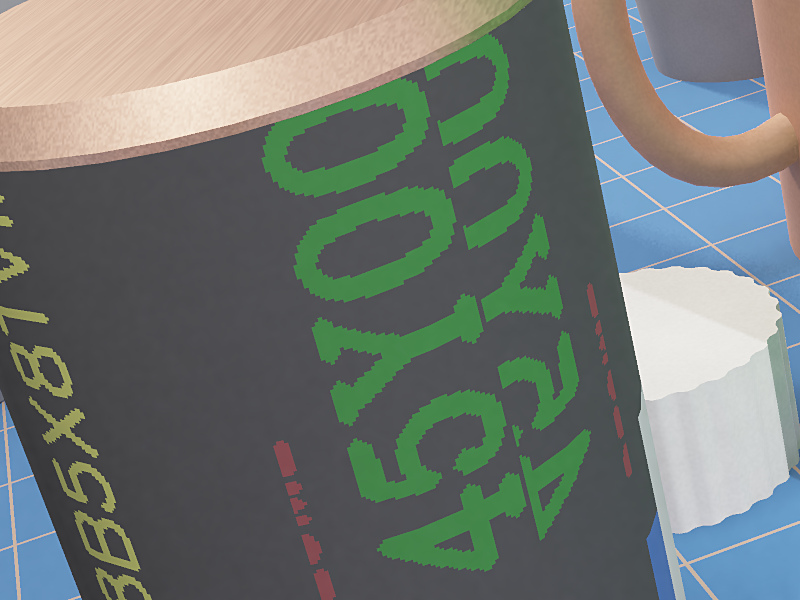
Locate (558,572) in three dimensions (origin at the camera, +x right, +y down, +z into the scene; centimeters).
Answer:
(1.7, 3.0, 18.1)

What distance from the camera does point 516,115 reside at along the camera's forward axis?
16.6cm

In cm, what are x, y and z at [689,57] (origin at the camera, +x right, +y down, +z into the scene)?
(7.8, -6.5, 44.5)

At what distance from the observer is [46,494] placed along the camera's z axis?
0.188 m

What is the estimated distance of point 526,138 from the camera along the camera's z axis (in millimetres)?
168

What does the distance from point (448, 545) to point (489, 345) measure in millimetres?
22

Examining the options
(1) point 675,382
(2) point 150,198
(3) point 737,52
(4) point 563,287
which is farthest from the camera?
(3) point 737,52

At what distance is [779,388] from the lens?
265 millimetres

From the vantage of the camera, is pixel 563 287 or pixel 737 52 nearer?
pixel 563 287

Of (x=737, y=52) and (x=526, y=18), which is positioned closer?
(x=526, y=18)

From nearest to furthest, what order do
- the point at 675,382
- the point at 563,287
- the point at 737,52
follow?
the point at 563,287 < the point at 675,382 < the point at 737,52

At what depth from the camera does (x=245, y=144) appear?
0.499ft

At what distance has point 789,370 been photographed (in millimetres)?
270

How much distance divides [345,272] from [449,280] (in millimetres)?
11

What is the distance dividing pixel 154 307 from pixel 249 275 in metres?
0.010

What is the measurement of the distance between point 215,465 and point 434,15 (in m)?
0.050

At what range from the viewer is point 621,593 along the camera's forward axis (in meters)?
0.190

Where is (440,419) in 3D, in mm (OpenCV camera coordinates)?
(4, 12, 168)

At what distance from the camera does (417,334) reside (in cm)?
16.3

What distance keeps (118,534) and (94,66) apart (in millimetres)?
50

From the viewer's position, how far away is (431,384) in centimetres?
16.6

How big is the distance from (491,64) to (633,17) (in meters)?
0.365

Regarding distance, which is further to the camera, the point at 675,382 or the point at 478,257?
the point at 675,382
